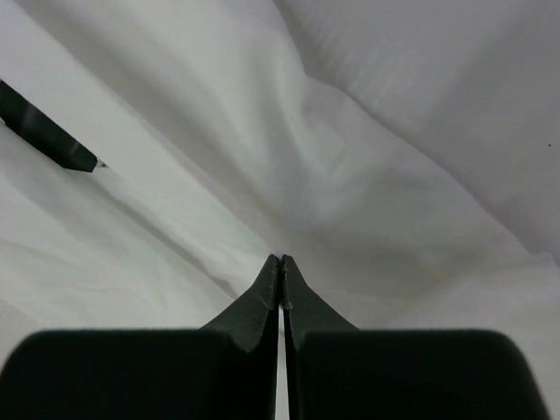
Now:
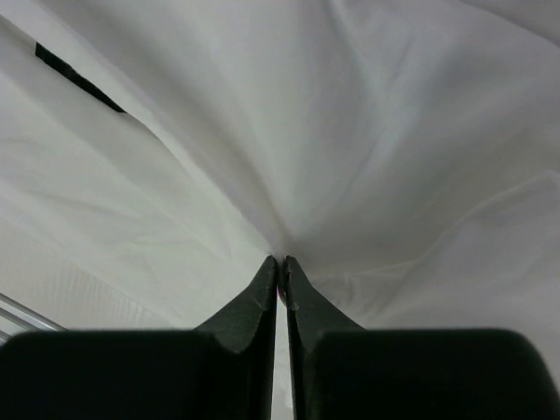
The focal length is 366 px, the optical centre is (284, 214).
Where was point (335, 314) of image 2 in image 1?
on the gripper
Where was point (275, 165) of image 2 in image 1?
[207, 248]
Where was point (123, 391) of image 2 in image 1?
on the gripper
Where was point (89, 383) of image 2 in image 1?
on the gripper
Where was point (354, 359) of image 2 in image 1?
on the gripper
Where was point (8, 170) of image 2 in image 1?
out of view
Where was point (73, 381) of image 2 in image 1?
on the gripper
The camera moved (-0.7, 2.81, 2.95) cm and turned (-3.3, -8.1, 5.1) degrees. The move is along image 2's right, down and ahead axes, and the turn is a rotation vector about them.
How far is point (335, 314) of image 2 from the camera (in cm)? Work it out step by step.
Match in image 1: it moves with the camera, so can't triangulate
Depth by eye: about 8.8 cm
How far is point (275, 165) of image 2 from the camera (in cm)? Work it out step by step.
Match in image 1: (207, 248)
Lens distortion: small
With the camera's turn undone = (207, 248) rotated by (3.3, 8.1, -5.1) degrees = (262, 231)
Shift in y = 231 - 165 = 66 px
Pixels from centre = 231 - 214 = 17 px
Depth = (focal length * move down - pixels from centre * move ahead) / shift = (366 * 2.81 - 17 * 2.95) / 66 = (1028.46 - 50.15) / 66 = 978.31 / 66 = 14.8 cm
